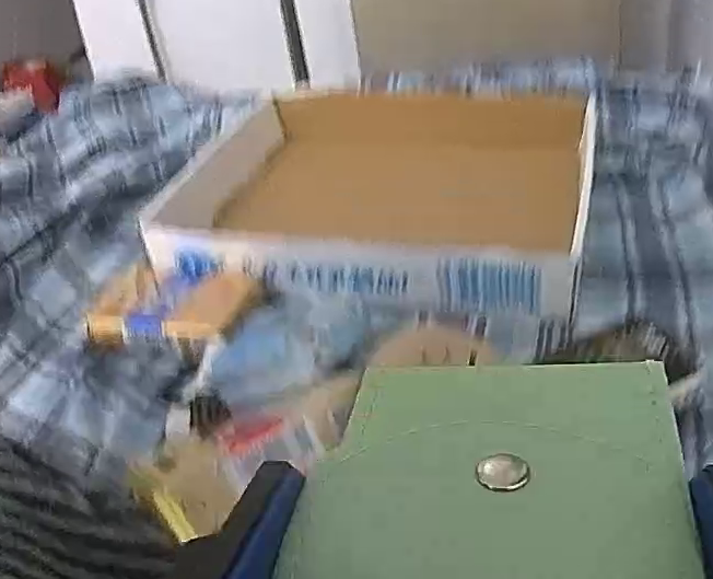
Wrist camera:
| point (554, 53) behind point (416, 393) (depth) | 106 cm |
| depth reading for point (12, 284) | 41 cm |
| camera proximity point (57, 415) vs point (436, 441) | point (436, 441) |
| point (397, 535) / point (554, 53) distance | 126 cm |
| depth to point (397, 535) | 11 cm |
